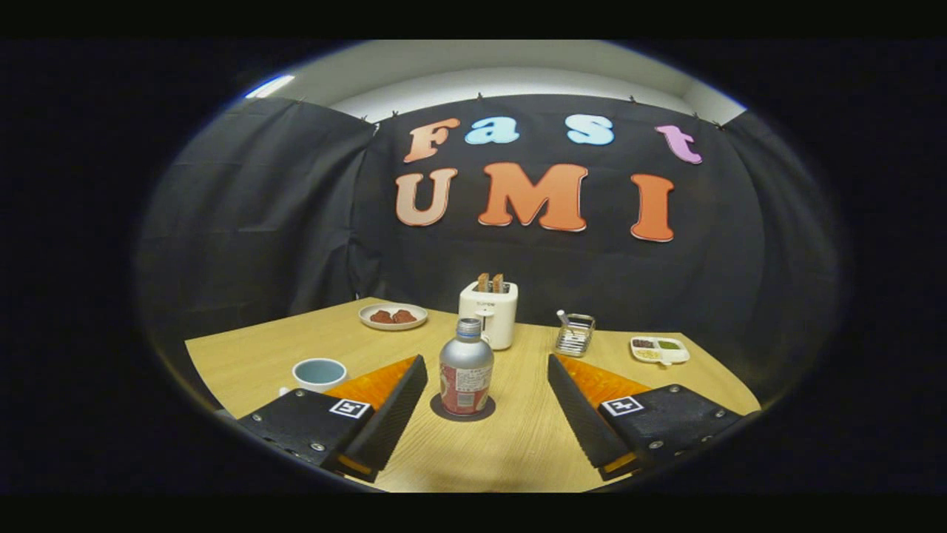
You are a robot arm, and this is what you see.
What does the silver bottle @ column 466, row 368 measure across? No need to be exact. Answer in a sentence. The real width of the silver bottle @ column 466, row 368 is roughly 6 centimeters.
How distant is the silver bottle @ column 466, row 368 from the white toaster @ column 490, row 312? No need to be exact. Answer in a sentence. A straight line from the white toaster @ column 490, row 312 to the silver bottle @ column 466, row 368 would be 27 centimeters long.
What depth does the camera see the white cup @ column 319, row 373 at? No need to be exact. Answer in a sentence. The camera is separated from the white cup @ column 319, row 373 by 27 centimeters.
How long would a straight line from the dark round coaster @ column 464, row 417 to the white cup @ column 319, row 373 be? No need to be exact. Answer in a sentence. The 3D distance between the dark round coaster @ column 464, row 417 and the white cup @ column 319, row 373 comes to 23 centimeters.
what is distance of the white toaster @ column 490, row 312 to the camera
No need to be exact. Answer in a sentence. Measured from the camera, the white toaster @ column 490, row 312 is 53 centimeters away.
